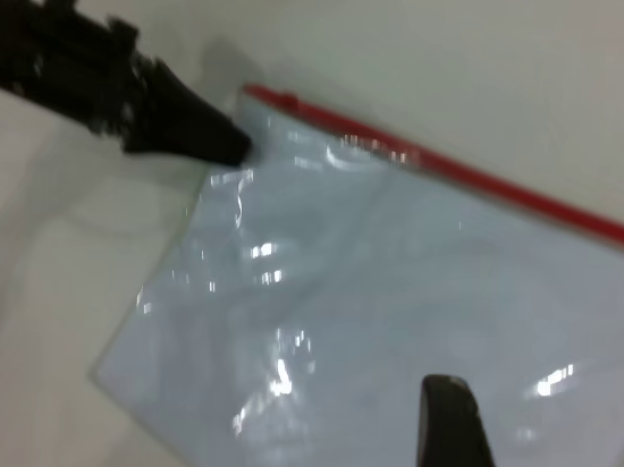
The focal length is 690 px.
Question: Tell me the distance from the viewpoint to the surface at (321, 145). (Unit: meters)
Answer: roughly 0.423 m

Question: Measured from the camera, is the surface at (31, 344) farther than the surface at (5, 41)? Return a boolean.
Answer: true

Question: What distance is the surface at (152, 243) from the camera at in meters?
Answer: roughly 0.448 m

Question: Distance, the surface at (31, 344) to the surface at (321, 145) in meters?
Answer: roughly 0.232 m

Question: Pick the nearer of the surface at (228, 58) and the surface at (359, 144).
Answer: the surface at (359, 144)

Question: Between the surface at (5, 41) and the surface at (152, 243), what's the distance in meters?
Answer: roughly 0.152 m

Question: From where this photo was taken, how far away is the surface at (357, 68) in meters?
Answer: roughly 0.435 m

